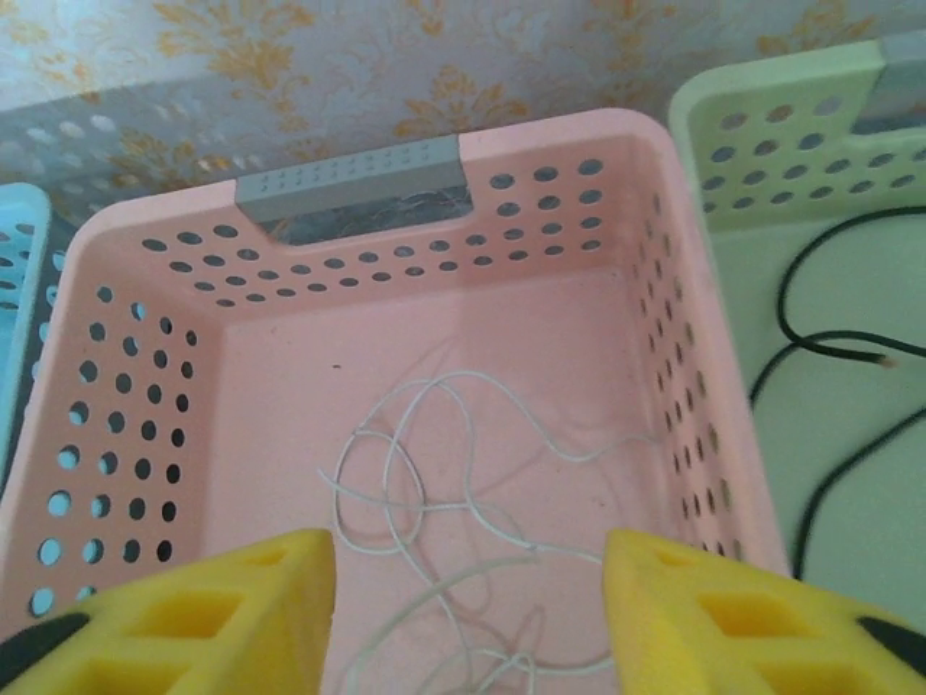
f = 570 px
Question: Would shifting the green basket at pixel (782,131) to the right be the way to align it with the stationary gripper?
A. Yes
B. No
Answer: B.

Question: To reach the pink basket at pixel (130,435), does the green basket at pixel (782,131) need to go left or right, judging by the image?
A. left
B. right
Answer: A.

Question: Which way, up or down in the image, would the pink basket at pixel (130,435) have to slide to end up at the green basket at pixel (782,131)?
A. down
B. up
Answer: B.

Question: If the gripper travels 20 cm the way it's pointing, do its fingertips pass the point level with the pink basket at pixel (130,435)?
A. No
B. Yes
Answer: B.

